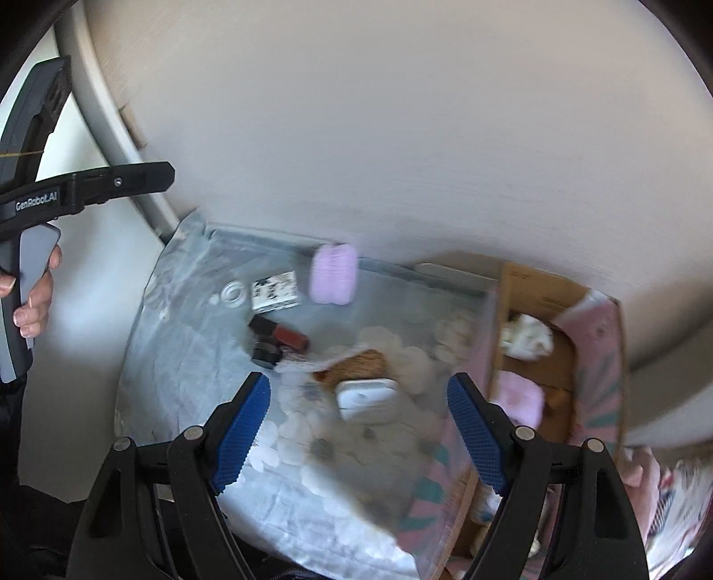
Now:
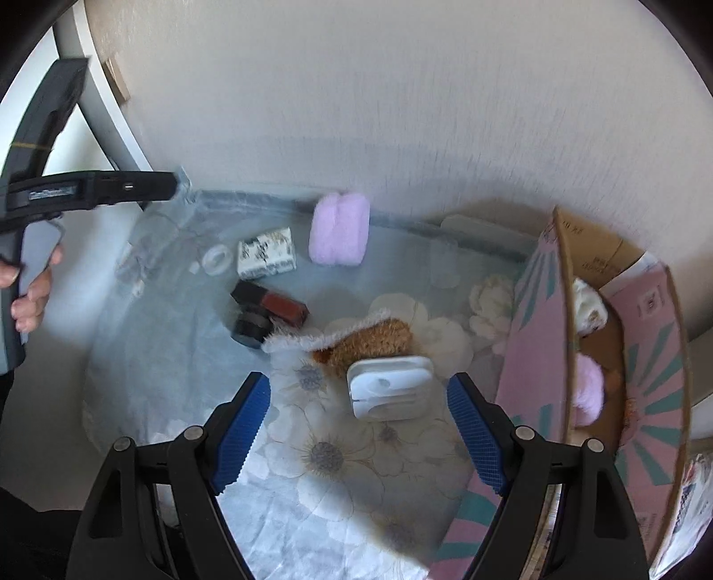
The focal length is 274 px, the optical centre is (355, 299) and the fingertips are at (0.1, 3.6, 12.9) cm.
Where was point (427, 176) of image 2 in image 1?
[403, 233]
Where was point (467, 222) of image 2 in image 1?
[436, 268]
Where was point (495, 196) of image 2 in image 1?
[458, 248]
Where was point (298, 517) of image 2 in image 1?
[301, 495]
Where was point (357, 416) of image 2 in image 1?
[344, 420]
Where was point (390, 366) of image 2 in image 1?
[367, 385]
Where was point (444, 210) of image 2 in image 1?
[418, 259]
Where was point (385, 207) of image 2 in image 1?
[371, 254]
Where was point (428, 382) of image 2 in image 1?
[396, 396]
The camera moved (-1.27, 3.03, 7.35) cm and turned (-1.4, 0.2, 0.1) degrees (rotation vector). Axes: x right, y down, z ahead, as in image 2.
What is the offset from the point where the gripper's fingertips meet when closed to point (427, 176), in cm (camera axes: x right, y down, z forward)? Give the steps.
Same point in image 1: (403, 233)
Lens distortion: too large to triangulate
Depth ≈ 22.4 cm
Right of the camera ≈ 6.5 cm
Down from the camera ≈ -11.1 cm
From the fingertips = (right, down, depth) - fingertips = (6.5, -11.1, 22.4) - (0.1, 3.6, 12.9) = (6.4, -14.7, 9.5) cm
Between the fingers? no
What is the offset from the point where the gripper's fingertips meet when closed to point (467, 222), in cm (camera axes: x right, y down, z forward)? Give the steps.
Same point in image 1: (436, 268)
Lens distortion: too large to triangulate
Depth ≈ 24.8 cm
Right of the camera ≈ 11.0 cm
Down from the camera ≈ -7.6 cm
From the fingertips = (right, down, depth) - fingertips = (11.0, -7.6, 24.8) - (0.1, 3.6, 12.9) = (10.9, -11.2, 11.9) cm
Between the fingers? no
